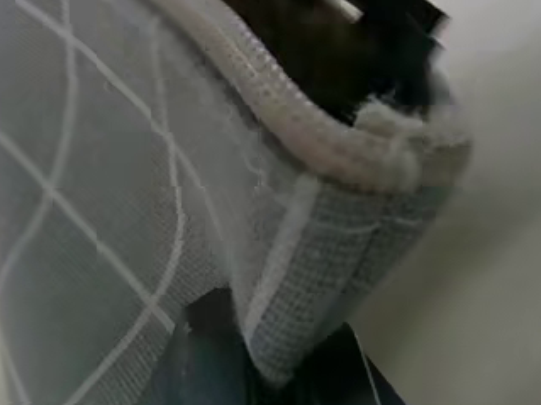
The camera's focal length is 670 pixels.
As the crow flies, the surface at <384, 246> to the surface at <55, 126> is 8.5 centimeters.
Going straight from the surface at <289, 233> to the surface at <256, 85> covers 1.5 centimeters.
In this image, the depth of the surface at <55, 126> is roughly 13.0 centimeters.
Of the surface at <109, 33> and the surface at <256, 85>, the one sitting further away is the surface at <109, 33>.
In this photo, of the surface at <122, 156> and the surface at <289, 233>, the more distant one is the surface at <122, 156>.
Measured from the camera, the surface at <317, 205> is 6.2 centimeters away.
Seen from the camera, the surface at <384, 246> lies at a depth of 6.6 centimeters.
